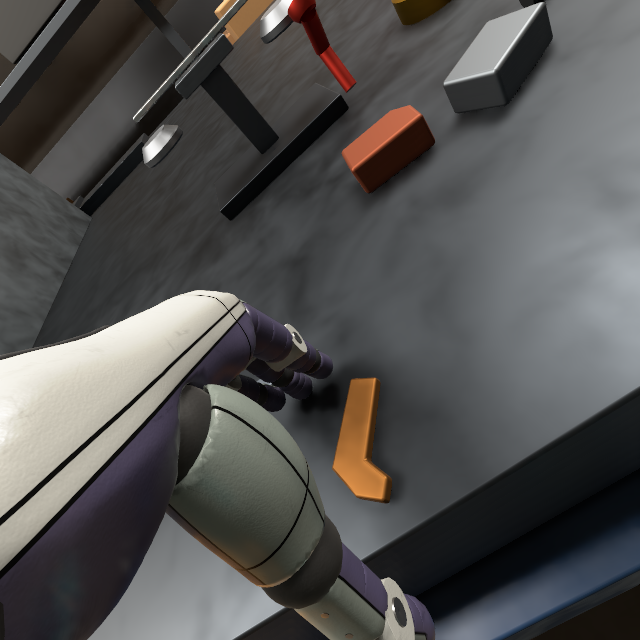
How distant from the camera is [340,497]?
173mm

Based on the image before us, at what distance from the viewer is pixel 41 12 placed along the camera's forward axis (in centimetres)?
171.8

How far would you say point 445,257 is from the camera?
0.211 metres

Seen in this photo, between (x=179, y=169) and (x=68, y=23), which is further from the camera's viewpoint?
(x=68, y=23)

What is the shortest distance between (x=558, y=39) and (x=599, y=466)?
266 mm

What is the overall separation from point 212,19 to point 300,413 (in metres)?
3.197

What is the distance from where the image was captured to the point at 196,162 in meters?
0.726

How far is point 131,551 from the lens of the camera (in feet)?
0.197

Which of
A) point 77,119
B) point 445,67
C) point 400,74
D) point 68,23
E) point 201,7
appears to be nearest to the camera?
point 445,67

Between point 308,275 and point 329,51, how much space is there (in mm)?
243

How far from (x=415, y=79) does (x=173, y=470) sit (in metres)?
0.390

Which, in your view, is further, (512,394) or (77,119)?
(77,119)

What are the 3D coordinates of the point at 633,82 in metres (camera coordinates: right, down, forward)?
(0.161, -0.122, 0.196)

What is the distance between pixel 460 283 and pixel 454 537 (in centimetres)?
11.7

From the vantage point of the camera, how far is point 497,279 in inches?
7.22

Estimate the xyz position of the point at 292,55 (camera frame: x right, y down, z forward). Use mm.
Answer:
(-51, -491, 708)

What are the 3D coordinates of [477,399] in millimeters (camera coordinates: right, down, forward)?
(65, 33, 159)

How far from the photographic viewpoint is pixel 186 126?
104.1 centimetres

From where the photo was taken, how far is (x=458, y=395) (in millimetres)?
165

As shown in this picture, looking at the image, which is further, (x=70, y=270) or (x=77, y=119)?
(x=77, y=119)

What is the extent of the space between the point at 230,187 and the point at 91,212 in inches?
42.42

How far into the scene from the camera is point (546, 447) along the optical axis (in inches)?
5.31

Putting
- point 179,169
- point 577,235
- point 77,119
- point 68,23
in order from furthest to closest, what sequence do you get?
1. point 77,119
2. point 68,23
3. point 179,169
4. point 577,235
